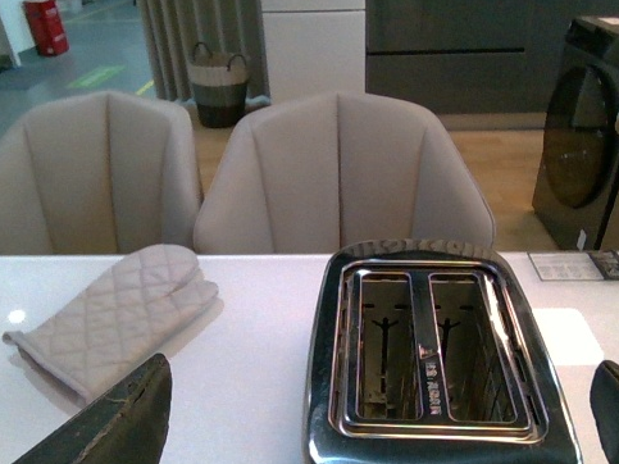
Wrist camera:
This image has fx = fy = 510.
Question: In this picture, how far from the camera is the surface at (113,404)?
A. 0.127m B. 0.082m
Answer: B

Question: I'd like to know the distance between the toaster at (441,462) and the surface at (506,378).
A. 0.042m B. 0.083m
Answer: B

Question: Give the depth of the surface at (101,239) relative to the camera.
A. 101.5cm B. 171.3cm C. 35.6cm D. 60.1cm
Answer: A

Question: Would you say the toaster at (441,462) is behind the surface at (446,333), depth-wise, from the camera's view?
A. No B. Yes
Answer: A

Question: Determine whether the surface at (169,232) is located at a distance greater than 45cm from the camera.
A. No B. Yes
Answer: B

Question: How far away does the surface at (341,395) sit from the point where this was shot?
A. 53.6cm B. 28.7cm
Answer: B

